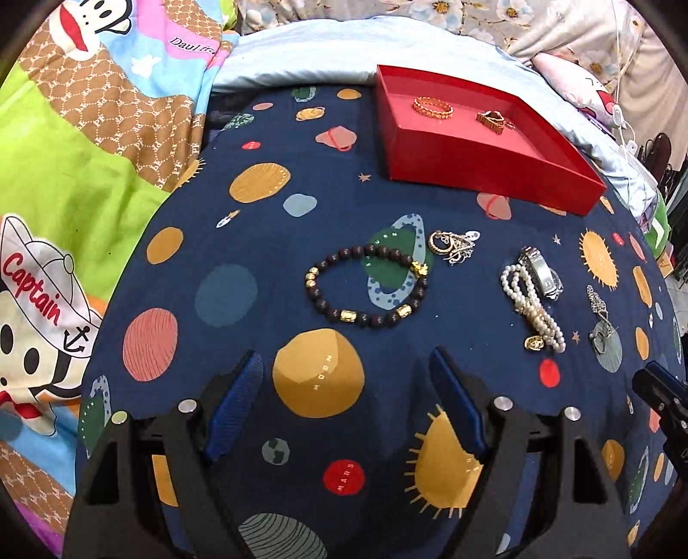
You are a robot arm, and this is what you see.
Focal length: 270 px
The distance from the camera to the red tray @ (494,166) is 6.9 in.
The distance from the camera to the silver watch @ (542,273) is 5.6 in.
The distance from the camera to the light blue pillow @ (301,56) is 13.2 in.
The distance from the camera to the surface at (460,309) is 5.8 in.
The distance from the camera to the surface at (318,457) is 4.1 in.
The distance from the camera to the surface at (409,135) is 6.4 in.
